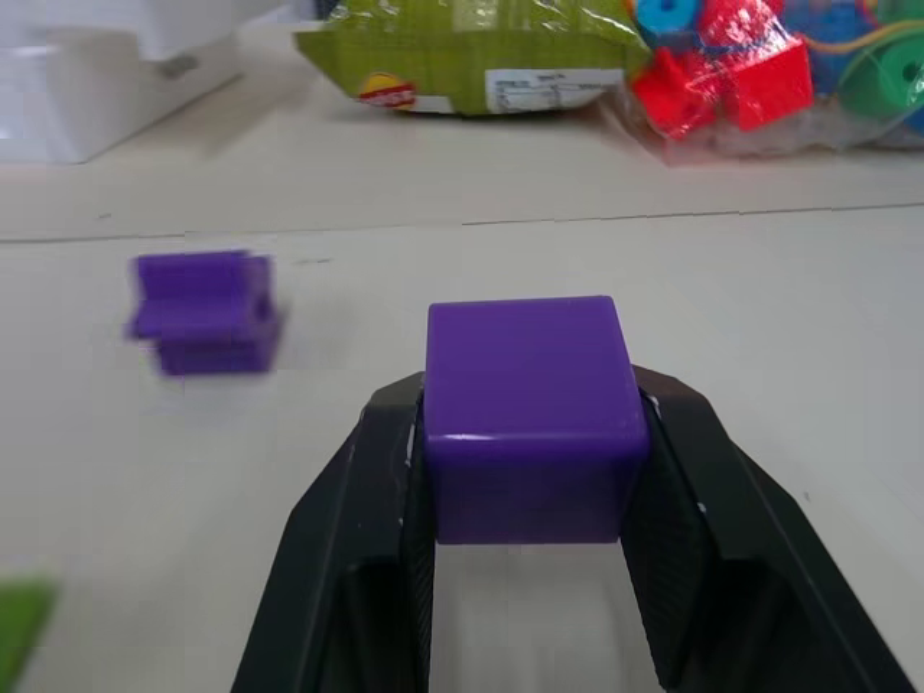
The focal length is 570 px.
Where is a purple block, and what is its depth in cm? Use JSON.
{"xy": [537, 432], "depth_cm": 7.1}
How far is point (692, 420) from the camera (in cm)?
7.0
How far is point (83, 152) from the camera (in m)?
0.311
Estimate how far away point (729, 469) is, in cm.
6.3
